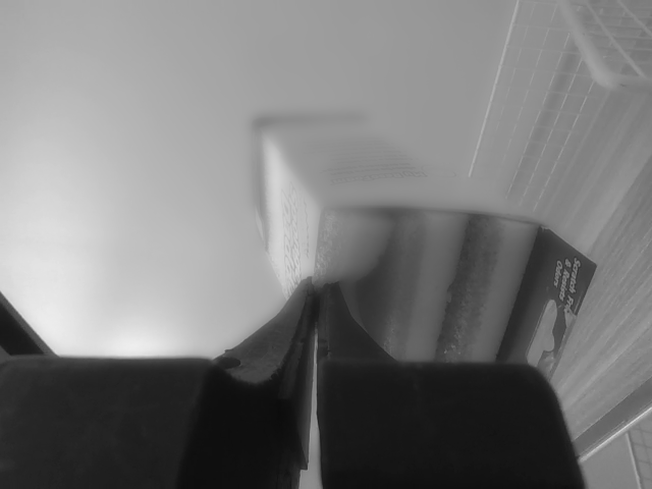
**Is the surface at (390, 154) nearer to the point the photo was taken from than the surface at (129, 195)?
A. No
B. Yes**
B

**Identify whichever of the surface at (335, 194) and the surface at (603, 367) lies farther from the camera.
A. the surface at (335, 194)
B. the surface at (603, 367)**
B

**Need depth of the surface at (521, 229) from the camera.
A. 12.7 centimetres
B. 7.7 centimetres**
A

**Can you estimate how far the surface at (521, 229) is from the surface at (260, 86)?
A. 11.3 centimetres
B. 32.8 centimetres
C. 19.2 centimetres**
B

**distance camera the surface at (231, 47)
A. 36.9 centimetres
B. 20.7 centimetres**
A

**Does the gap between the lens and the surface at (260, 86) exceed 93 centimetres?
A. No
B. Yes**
A

